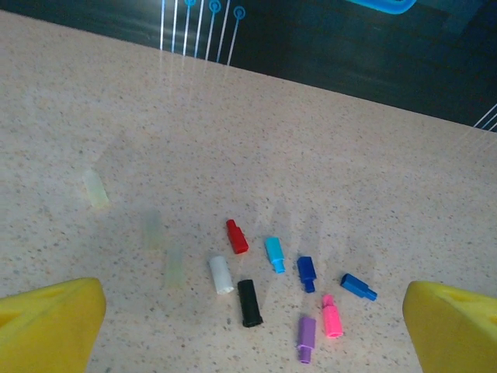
**Question:** Figure out whether the blue cap located at <273, 248> lies left or right of the hand. Use a full sentence.
**Answer:** To line up with the blue cap located at <273, 248>, the gripper must shift right.

**Question:** Figure out whether the red cap located at <238, 242> lies left or right of the hand. Use a full sentence.
**Answer:** To line up with the red cap located at <238, 242>, the gripper must shift left.

**Question:** Figure out whether the pink cap located at <334, 330> lies left or right of the hand. Use a full sentence.
**Answer:** To line up with the pink cap located at <334, 330>, the gripper must shift right.

**Question:** Figure out whether the white cap located at <218, 263> lies left or right of the hand. Use a full sentence.
**Answer:** To line up with the white cap located at <218, 263>, the gripper must shift left.

**Question:** Can you tell me the distance from the gripper's fingers to the black cap located at <252, 318>? Report lengths in cm. Use a full sentence.
**Answer:** Measured at the fingertips, my distance to the black cap located at <252, 318> is 17.4 centimetres.

**Question:** According to the camera on the gripper, do we move up or down to point at the pink cap located at <334, 330>? Use a full sentence.
**Answer:** In the camera picture, the jaws need to travel toward the pink cap located at <334, 330> by going down.

**Question:** Guess how far the blue cap located at <273, 248> is from the lens. Report lengths in cm. Use a full sentence.
**Answer:** From the viewpoint of this photo, the blue cap located at <273, 248> is 29.9 centimetres away.

